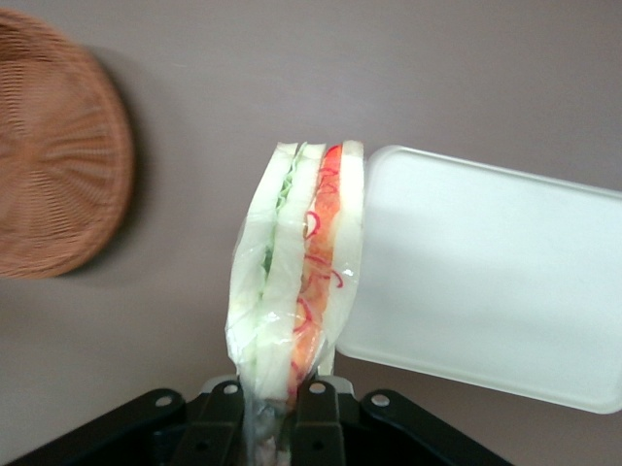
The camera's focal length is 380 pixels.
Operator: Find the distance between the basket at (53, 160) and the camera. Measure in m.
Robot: Roughly 0.456 metres
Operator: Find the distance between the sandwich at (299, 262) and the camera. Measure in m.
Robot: Roughly 0.146 metres
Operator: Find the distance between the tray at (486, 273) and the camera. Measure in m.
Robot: Roughly 0.451 metres
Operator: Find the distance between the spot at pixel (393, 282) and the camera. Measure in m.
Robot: Roughly 0.463 metres
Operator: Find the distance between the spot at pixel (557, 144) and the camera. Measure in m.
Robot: Roughly 0.421 metres
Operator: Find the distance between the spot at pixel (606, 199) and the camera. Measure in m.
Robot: Roughly 0.425 metres
